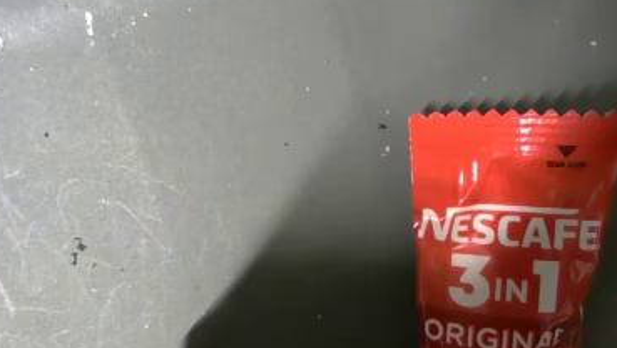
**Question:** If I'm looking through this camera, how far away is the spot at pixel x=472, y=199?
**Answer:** 8.4 centimetres

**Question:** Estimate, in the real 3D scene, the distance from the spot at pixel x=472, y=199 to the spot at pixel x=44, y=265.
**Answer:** 7.3 centimetres

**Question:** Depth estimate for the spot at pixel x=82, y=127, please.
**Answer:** 9.4 centimetres

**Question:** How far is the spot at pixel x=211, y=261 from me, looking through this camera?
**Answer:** 9.4 centimetres

